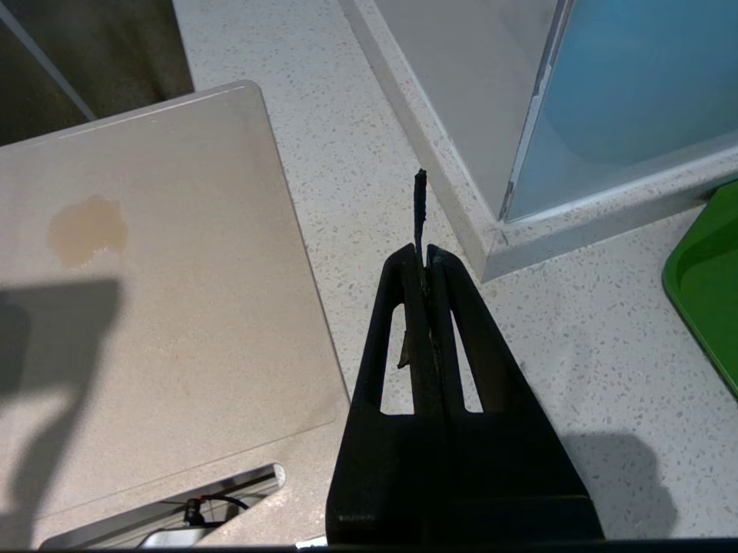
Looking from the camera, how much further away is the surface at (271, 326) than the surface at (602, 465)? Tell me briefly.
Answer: Just about 2.1 in.
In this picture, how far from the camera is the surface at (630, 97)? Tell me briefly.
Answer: Close to 10.4 in.
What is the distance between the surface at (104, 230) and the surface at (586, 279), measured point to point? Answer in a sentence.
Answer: My estimate is 14.6 in.
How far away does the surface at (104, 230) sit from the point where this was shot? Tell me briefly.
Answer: Roughly 15.7 in from the viewpoint.
